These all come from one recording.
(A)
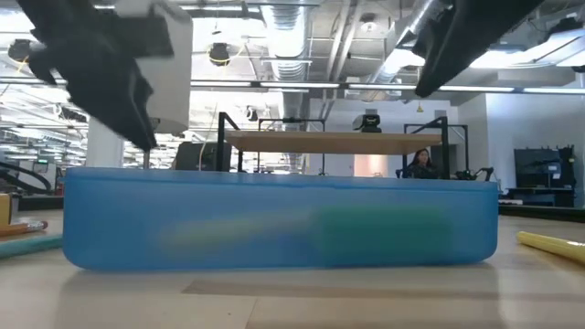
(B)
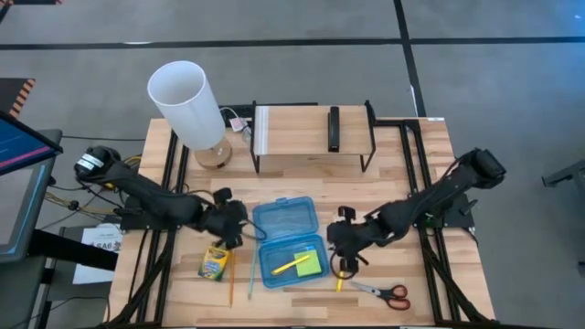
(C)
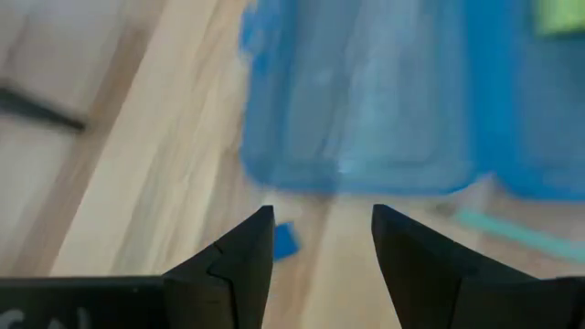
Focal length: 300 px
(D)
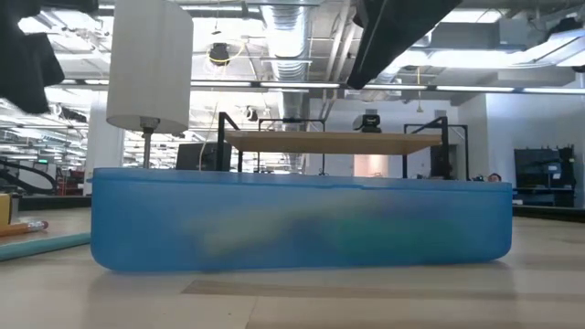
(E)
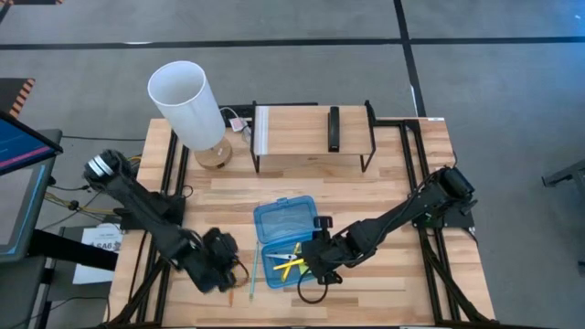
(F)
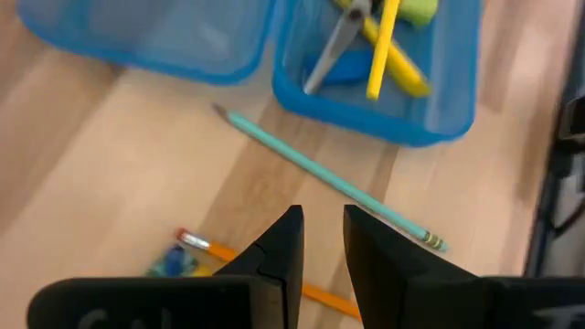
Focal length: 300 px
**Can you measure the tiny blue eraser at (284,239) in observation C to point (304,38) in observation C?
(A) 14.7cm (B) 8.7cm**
(A) 14.7cm

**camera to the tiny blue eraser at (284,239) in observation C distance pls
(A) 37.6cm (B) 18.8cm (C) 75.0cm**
(B) 18.8cm

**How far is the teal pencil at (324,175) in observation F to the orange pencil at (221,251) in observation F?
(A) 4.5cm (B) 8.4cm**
(B) 8.4cm

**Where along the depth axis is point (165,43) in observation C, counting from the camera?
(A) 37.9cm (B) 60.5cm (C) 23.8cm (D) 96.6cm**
(C) 23.8cm

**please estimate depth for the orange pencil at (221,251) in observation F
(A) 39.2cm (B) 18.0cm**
(B) 18.0cm

